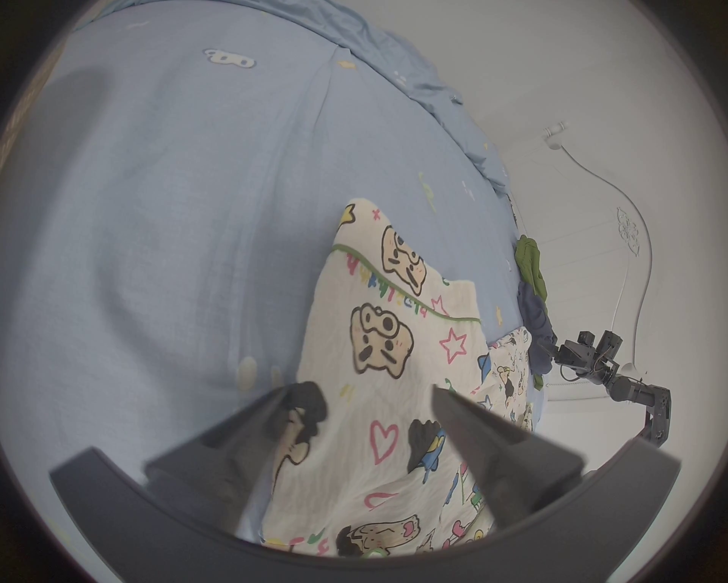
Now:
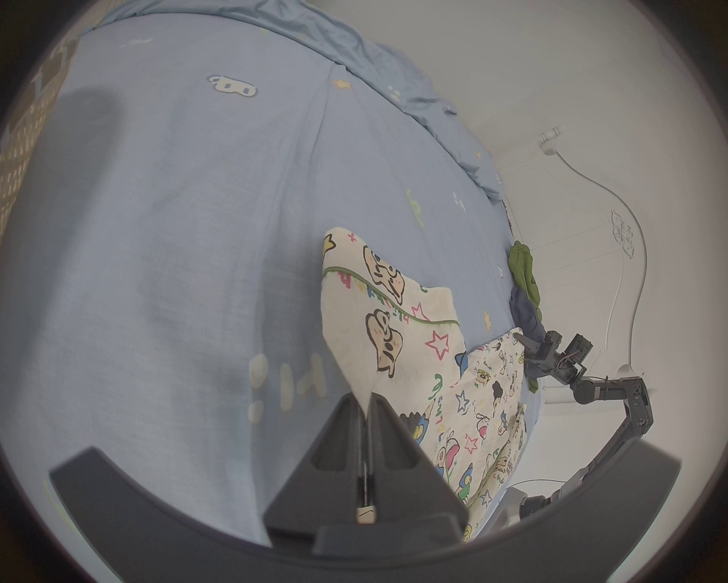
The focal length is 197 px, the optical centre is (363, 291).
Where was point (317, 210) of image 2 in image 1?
[319, 185]
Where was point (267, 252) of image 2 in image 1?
[256, 230]
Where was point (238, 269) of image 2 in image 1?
[219, 249]
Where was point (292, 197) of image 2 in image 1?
[290, 169]
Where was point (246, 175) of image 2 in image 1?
[237, 144]
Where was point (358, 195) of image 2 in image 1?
[365, 172]
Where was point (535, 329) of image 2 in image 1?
[543, 325]
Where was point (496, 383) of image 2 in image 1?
[508, 381]
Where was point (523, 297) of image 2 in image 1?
[530, 292]
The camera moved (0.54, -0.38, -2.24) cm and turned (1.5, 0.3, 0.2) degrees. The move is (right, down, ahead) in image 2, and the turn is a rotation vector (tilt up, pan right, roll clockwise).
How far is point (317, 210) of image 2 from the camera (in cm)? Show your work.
In image 1: (319, 185)
Lens distortion: too large to triangulate
Depth by eye ≈ 13.6 cm
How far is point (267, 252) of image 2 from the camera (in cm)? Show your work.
In image 1: (256, 230)
Lens distortion: too large to triangulate
Depth by eye ≈ 10.6 cm
